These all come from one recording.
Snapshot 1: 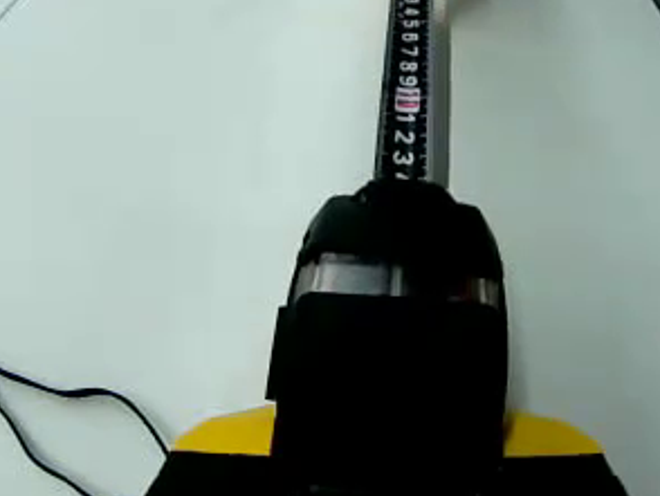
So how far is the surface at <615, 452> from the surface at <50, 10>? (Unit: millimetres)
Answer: 472 millimetres
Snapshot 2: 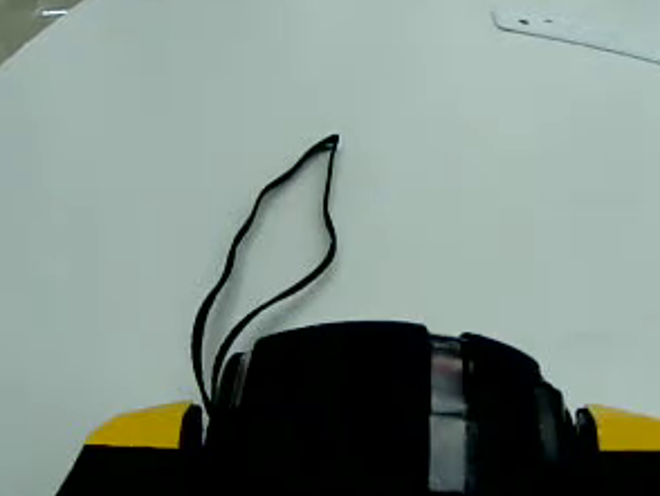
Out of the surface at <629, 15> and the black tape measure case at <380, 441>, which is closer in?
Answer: the black tape measure case at <380, 441>
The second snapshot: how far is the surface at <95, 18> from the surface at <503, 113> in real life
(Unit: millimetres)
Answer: 389 millimetres
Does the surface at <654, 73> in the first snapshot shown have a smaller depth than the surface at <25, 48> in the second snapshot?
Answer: yes
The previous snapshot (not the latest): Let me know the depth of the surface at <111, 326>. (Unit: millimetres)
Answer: 177 millimetres
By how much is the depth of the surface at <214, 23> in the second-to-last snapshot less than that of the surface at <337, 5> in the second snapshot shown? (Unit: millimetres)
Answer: 124 millimetres
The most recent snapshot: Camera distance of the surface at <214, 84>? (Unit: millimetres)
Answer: 298 millimetres
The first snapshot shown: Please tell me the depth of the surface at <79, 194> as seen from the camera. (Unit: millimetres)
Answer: 211 millimetres
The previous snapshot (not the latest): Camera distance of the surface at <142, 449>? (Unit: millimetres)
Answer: 152 millimetres
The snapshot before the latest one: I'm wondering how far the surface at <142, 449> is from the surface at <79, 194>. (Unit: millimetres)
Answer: 126 millimetres
